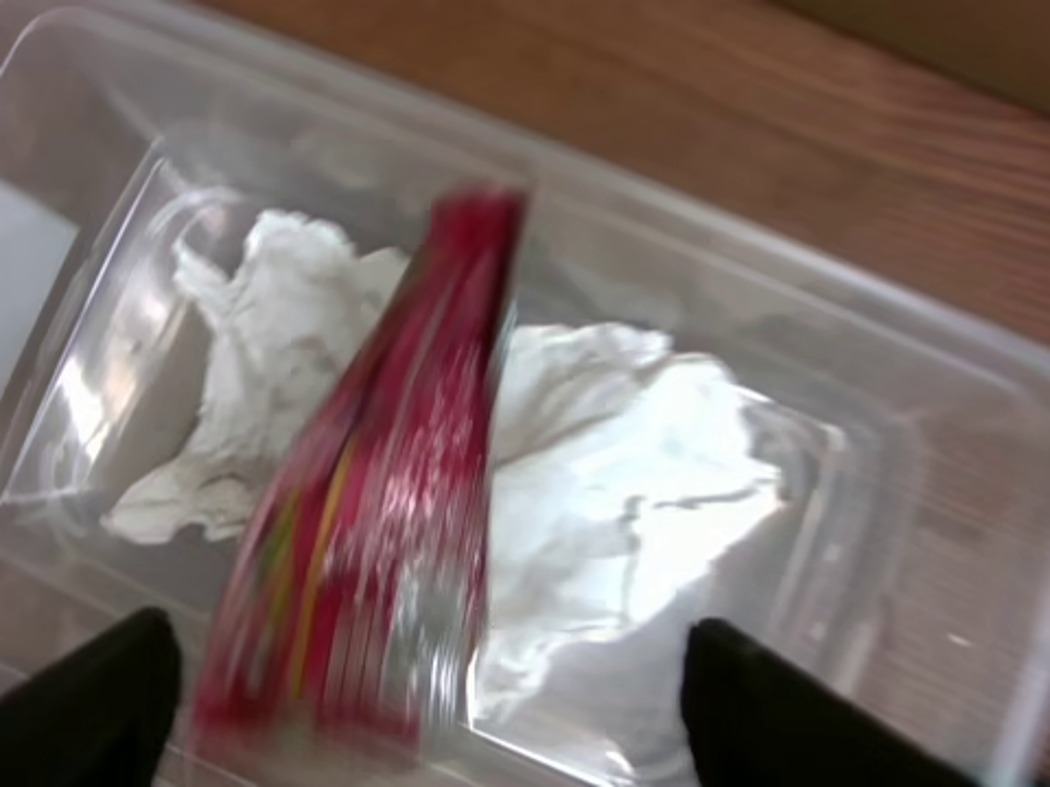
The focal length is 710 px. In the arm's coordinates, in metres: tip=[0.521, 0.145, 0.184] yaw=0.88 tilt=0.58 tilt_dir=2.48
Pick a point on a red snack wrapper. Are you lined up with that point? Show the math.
Red snack wrapper: pixel (386, 482)
Where the gripper would land: (438, 540)
Offset right in the picture ≈ -0.011 m
Offset up in the picture ≈ 0.022 m
Picture right, in the arm's axes = (cos(yaw), sin(yaw)) = (cos(0.88), sin(0.88)) = (0.637, 0.771)
Picture up, in the arm's axes = (-sin(yaw), cos(yaw)) = (-0.771, 0.637)
Move = offset right × picture right + offset up × picture up = -0.011 × (0.637, 0.771) + 0.022 × (-0.771, 0.637) = (-0.024, 0.006) m
Target = tip + move = (0.521, 0.145) + (-0.024, 0.006) = (0.497, 0.151) m
Length of the move = √((-0.024)² + 0.006²) = 0.025 m
Lined up (within 0.02 m)? 0.025 ≥ 0.02, so no
